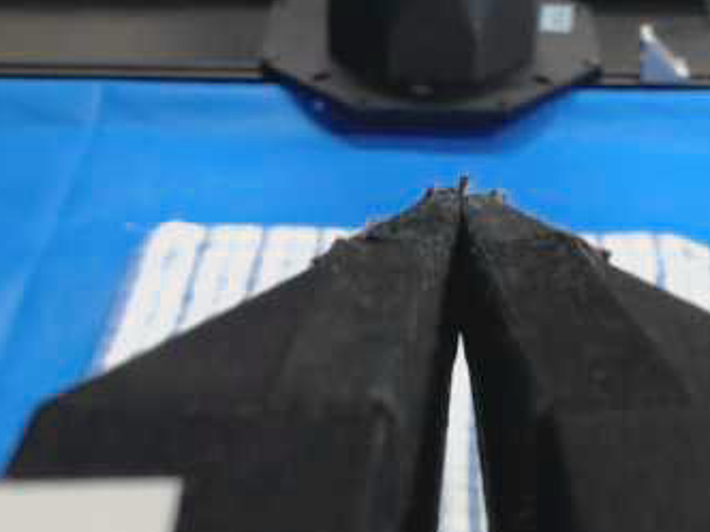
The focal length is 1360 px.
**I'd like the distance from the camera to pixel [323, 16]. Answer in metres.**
~0.858 metres

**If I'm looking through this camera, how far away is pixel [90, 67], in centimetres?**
~83.7 centimetres

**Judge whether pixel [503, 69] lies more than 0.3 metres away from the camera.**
yes

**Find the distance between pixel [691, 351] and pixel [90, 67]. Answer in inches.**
~30.5 inches

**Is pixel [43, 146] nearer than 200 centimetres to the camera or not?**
yes

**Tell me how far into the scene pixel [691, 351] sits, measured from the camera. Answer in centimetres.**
~9.5 centimetres

